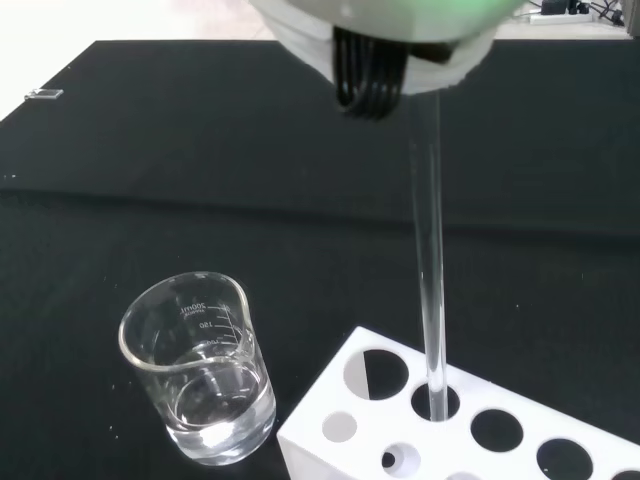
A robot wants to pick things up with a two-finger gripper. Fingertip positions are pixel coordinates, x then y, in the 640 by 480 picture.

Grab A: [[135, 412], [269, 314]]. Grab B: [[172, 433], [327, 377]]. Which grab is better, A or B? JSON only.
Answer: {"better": "A", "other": "slips"}

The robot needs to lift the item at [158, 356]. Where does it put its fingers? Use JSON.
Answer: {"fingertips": [[116, 389], [272, 319]]}

